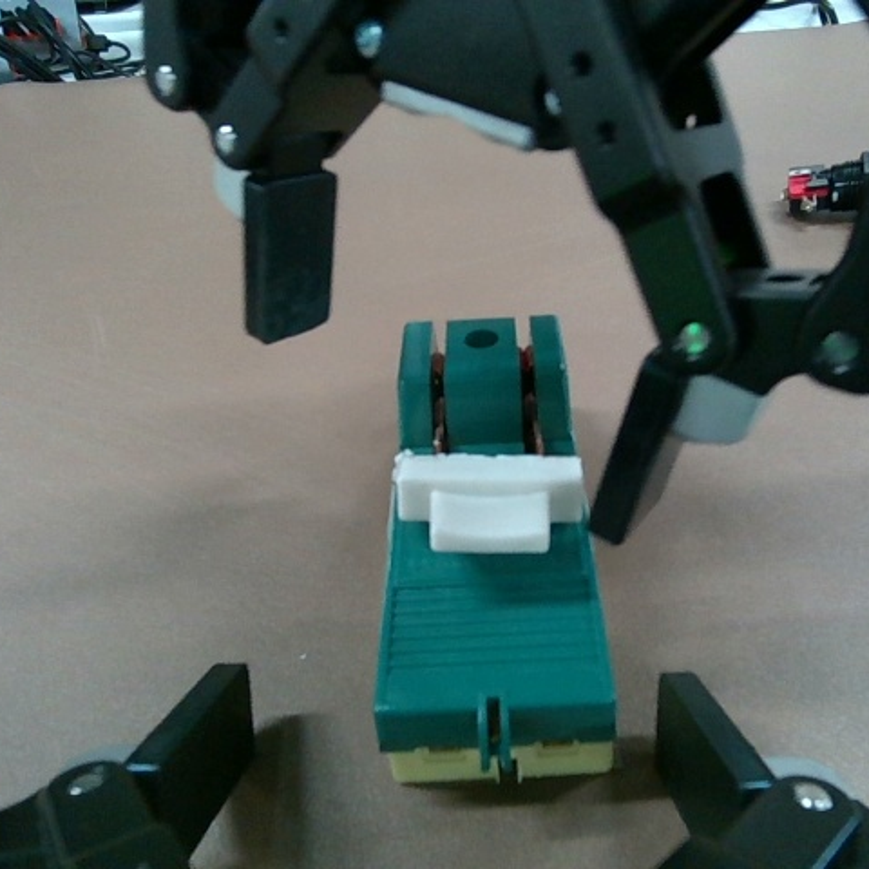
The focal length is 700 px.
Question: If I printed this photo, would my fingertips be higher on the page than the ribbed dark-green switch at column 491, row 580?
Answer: No.

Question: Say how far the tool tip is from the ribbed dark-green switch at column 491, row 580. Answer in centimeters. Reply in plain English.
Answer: Distance from the claw tips to the ribbed dark-green switch at column 491, row 580 is estimated at 4.2 cm.

